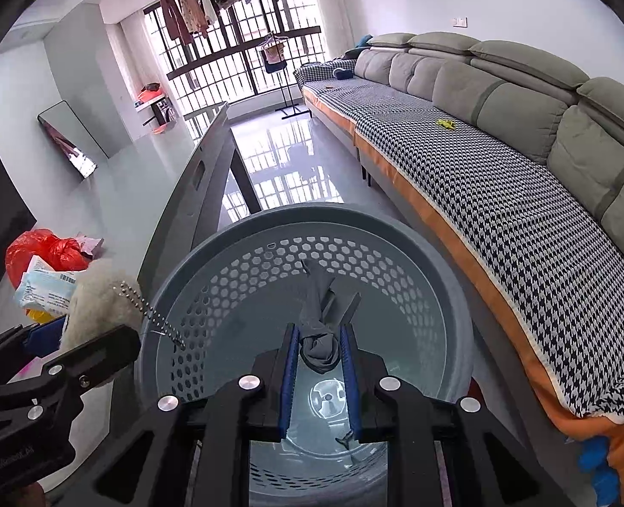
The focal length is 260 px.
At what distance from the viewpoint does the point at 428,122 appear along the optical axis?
102.6 centimetres

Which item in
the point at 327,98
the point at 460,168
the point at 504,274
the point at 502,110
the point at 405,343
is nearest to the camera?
the point at 405,343

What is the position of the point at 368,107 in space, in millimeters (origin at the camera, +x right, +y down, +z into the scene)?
(307, -830, 1293)

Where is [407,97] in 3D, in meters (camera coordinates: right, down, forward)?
(0.608, -1.026, 1.411)

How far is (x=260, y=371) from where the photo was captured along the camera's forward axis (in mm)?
84

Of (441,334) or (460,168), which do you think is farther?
(460,168)

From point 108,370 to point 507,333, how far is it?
67.7cm

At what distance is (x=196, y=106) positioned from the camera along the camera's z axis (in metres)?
3.211

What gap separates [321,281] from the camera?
0.441 feet

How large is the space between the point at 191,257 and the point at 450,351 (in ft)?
0.785

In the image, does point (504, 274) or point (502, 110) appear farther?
point (502, 110)

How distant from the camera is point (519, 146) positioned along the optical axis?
2.563ft

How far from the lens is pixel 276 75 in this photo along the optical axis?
316.8cm

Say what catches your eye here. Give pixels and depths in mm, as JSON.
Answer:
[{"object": "crumpled grey cloth", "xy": [318, 322], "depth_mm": 121}, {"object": "plush", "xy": [98, 297], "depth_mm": 90}, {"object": "basket", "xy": [249, 254], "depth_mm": 284}]

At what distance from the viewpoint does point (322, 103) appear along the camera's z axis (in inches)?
66.17

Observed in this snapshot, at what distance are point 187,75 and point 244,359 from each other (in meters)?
4.116

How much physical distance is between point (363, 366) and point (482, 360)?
85.1 cm

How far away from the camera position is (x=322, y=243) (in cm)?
27.3
